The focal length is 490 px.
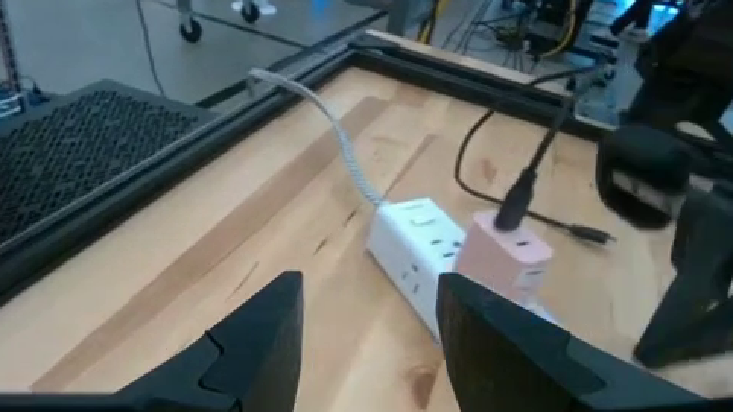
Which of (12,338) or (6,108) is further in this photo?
(6,108)

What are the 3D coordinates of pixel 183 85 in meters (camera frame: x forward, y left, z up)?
(2.063, 0.787, 0.515)

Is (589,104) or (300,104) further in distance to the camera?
(589,104)

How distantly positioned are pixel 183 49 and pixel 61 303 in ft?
7.849

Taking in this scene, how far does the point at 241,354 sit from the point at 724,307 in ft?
0.773

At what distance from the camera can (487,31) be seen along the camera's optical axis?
3388mm

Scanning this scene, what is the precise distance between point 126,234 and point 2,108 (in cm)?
91.9

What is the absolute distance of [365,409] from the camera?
25.6cm

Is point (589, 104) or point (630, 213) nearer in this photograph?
point (630, 213)

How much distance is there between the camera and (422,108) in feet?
1.922

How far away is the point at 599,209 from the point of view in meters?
0.473

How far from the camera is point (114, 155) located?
2.066 feet

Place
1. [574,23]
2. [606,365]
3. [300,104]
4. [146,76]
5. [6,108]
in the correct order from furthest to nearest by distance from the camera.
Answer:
1. [574,23]
2. [146,76]
3. [6,108]
4. [300,104]
5. [606,365]

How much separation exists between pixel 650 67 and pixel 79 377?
0.599m

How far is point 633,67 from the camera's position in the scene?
0.594m

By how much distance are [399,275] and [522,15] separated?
11.713 feet

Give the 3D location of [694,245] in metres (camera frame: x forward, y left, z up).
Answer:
(0.240, -0.152, -0.018)

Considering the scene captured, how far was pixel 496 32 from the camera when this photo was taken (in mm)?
3372

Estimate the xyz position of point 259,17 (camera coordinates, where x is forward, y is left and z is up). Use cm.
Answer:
(295.7, 65.3, 114.2)

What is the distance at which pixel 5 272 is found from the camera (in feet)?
0.838

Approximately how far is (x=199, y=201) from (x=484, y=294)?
30.9 cm

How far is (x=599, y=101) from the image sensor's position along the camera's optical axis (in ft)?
2.138

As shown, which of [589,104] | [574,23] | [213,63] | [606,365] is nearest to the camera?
[606,365]
